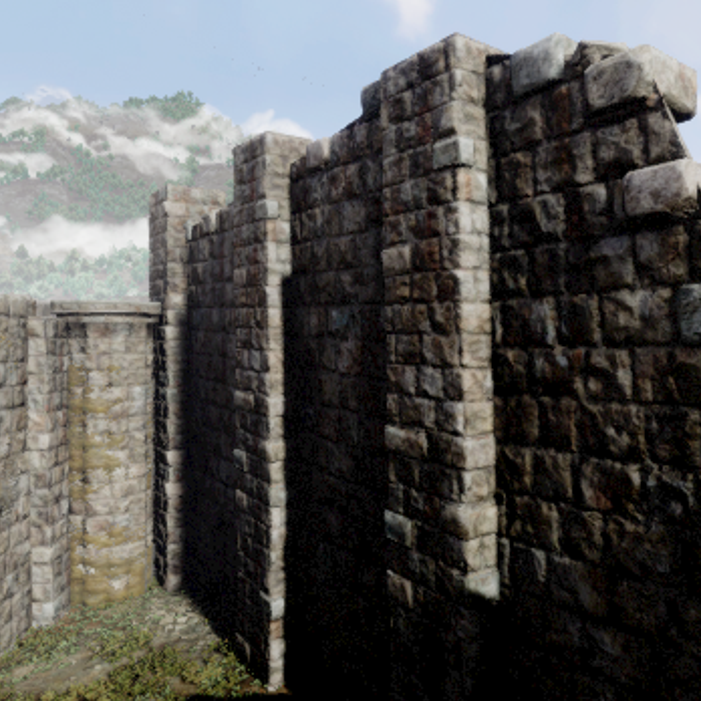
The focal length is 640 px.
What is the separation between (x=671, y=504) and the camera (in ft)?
16.0

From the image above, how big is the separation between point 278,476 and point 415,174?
5202 millimetres

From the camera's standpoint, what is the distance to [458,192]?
6260 mm

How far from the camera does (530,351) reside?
6.03 m

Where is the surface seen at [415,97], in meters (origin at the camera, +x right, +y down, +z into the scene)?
(0.72, -2.71, 6.77)

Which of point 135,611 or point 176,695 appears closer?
point 176,695

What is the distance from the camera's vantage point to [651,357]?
16.3 ft

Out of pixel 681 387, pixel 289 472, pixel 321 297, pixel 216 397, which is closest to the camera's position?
pixel 681 387

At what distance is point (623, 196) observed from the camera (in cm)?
511

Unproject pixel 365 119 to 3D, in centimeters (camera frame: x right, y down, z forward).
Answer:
(22, -298, 821)

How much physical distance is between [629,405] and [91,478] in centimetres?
1150

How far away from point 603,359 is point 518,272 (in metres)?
1.25

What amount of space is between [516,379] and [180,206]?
33.4ft

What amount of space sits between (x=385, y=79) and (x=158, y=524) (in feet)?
36.4

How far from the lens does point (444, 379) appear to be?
6.48m

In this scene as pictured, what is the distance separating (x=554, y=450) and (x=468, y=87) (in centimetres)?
366

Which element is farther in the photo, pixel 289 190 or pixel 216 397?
pixel 216 397

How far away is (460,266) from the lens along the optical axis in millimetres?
6263

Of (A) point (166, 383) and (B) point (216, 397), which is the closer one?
(B) point (216, 397)

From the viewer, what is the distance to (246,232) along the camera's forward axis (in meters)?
10.5

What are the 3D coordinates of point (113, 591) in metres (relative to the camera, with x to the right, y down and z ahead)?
(-4.76, 4.88, 13.79)

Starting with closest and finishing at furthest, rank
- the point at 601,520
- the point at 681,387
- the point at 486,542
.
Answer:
the point at 681,387
the point at 601,520
the point at 486,542

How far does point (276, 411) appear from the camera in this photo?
988cm
